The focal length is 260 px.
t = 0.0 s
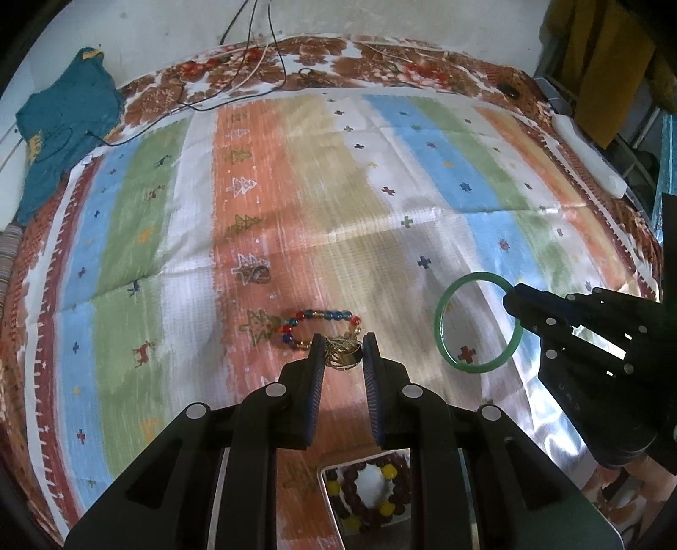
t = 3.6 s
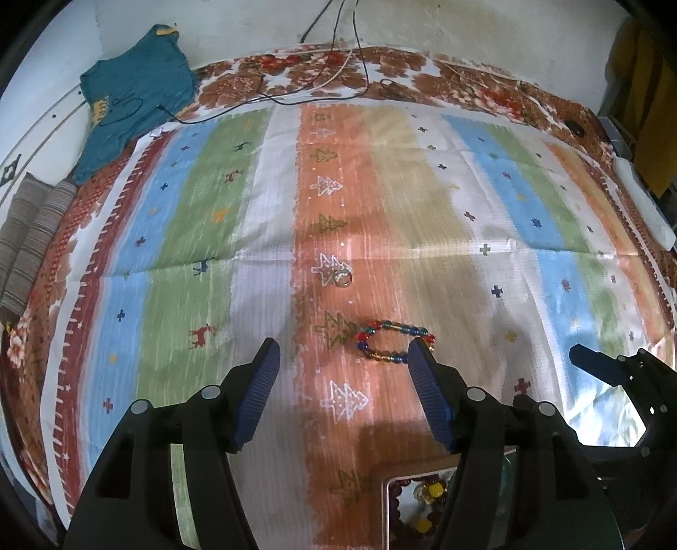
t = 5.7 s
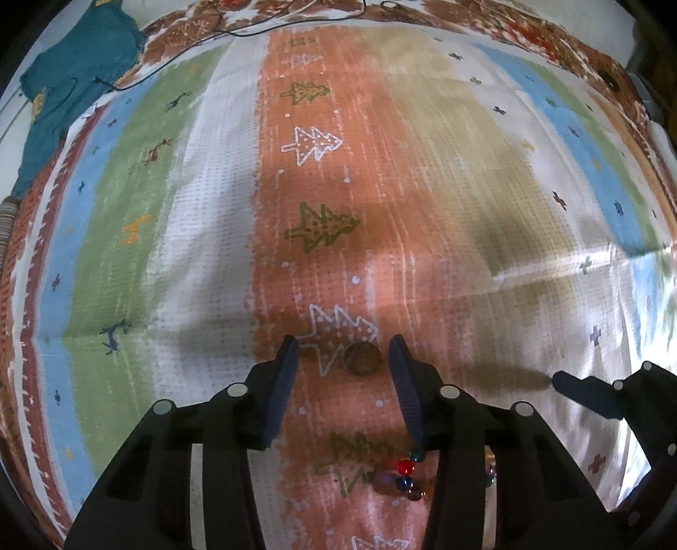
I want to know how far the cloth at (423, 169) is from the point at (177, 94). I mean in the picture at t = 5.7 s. Roughly 281 millimetres.
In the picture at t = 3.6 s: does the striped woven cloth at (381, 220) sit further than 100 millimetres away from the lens Yes
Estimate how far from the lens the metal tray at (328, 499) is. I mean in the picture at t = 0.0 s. The depth is 123 millimetres.
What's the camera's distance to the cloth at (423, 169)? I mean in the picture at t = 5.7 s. Looks like 159 millimetres.
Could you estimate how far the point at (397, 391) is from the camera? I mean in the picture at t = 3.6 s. 217 millimetres from the camera.
